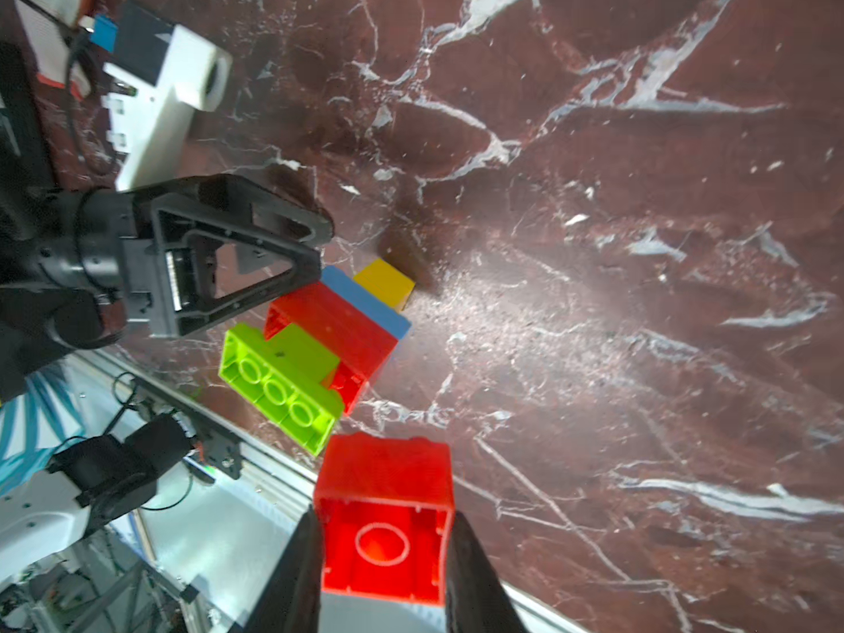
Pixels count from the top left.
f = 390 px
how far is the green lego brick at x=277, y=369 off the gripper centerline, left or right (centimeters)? For the green lego brick at x=277, y=369: 4.8 centimeters to the left.
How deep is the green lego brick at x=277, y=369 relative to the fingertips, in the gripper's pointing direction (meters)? Around 0.082 meters forward.
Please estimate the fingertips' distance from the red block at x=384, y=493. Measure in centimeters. It measures 1.4 centimeters.
